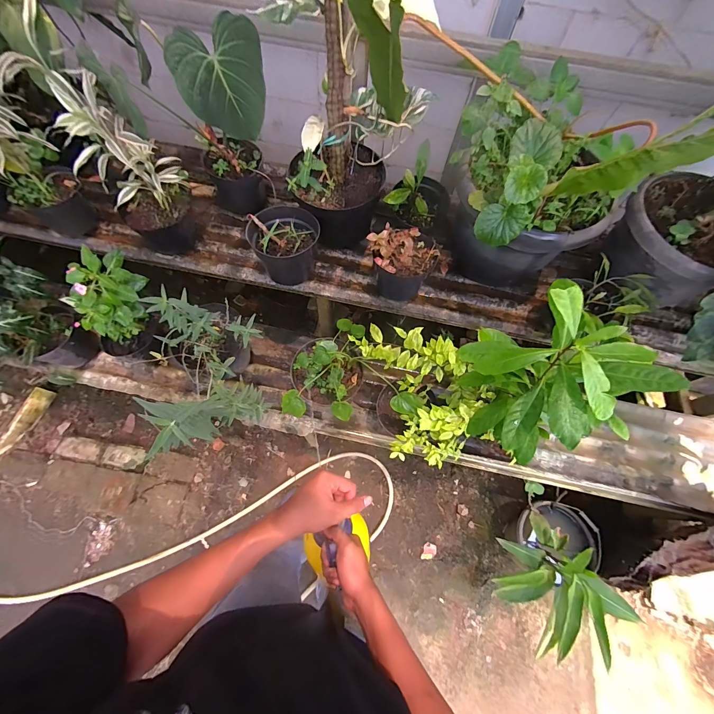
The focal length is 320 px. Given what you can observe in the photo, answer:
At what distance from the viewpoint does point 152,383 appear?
1121 millimetres

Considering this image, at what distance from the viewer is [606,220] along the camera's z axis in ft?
2.358

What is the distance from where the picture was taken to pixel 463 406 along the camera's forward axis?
0.790 meters

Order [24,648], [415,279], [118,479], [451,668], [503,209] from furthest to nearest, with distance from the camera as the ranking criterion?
1. [118,479]
2. [451,668]
3. [415,279]
4. [503,209]
5. [24,648]

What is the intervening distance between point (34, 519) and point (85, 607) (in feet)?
4.935

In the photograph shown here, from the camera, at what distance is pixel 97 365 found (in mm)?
1108

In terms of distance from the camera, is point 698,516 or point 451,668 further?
point 451,668

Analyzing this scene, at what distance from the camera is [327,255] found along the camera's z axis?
1.021 metres

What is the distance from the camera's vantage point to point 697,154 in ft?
1.522

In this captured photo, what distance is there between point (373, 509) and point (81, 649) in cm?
126.7

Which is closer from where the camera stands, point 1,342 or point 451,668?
point 1,342

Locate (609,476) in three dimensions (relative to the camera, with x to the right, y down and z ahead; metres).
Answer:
(0.840, 0.397, 1.062)

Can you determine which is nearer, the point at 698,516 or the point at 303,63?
the point at 698,516

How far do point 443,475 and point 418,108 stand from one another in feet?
4.484

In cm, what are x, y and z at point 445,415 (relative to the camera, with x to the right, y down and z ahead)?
(21.9, 14.7, 79.6)

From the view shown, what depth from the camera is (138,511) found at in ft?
4.366

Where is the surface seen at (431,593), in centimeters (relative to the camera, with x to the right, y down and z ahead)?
(30.0, 95.4, 128.9)

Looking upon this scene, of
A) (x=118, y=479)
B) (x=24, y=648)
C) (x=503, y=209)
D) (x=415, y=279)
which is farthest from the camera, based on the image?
(x=118, y=479)

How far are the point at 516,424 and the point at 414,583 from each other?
1066 millimetres

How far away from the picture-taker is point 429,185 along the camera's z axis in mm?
967

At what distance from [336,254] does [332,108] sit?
0.370 meters

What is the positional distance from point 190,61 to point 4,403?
6.032 feet

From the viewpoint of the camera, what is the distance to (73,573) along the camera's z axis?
1270 mm
